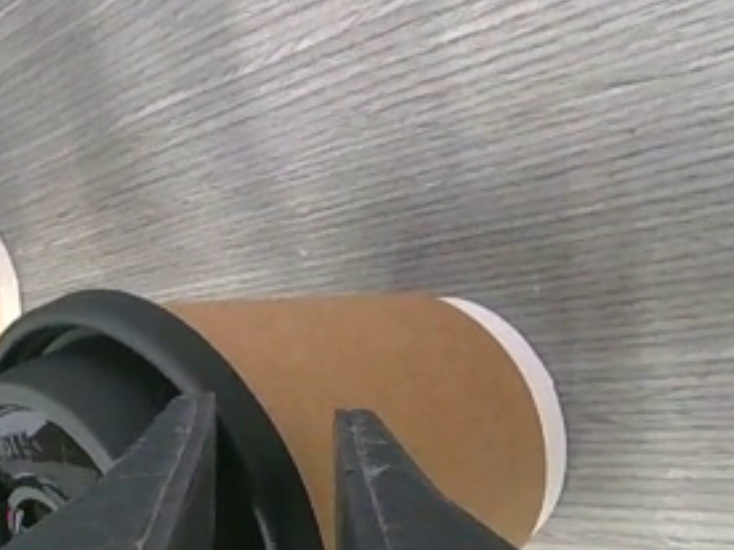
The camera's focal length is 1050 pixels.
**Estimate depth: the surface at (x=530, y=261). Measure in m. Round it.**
Around 0.22 meters.

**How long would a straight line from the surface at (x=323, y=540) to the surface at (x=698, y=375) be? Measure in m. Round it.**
About 0.09 meters.

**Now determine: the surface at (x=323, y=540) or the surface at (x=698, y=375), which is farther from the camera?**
I think the surface at (x=698, y=375).

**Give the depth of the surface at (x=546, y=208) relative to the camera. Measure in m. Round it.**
I'd say 0.22 meters.

